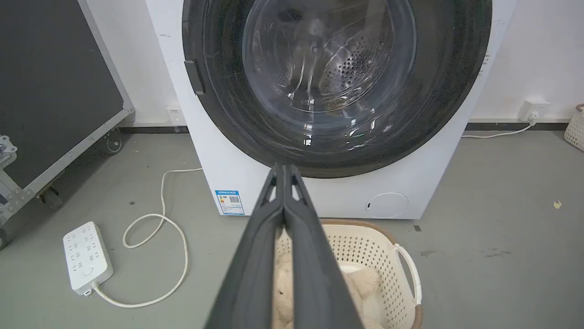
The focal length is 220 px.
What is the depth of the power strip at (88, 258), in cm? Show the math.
Real span ~ 11.0 cm
Opposite edges: (67, 266), (106, 252)
Span in the image = sqrt((106 - 67)**2 + (266 - 252)**2) = 41 px
Distance from the camera = focal length * real span / span in the image = 220 * 11.0 / 41 = 59.0 cm
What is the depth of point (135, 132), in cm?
123.4
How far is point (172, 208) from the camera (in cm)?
78.8
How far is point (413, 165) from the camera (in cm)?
53.0
